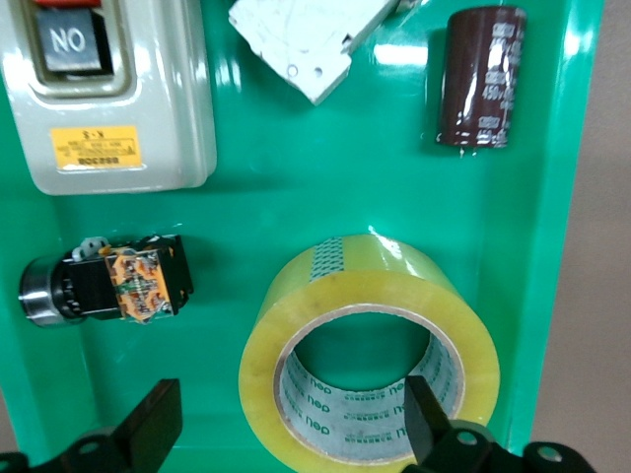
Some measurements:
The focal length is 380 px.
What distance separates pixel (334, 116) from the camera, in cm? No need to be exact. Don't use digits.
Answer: Seventeen centimetres.
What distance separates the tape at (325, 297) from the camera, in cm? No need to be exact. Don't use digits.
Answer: Fifteen centimetres.
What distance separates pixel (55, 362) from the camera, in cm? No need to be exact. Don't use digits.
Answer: Twenty centimetres.
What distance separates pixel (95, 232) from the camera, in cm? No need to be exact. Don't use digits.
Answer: Nineteen centimetres.
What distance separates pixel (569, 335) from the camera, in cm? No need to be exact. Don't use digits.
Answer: Twenty-one centimetres.
